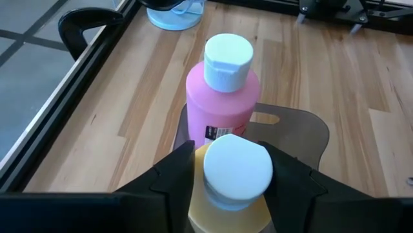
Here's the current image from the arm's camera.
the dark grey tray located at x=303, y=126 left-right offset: Right: 8.6cm
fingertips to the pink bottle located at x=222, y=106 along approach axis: 2.5cm
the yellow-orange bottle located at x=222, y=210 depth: 9.4cm
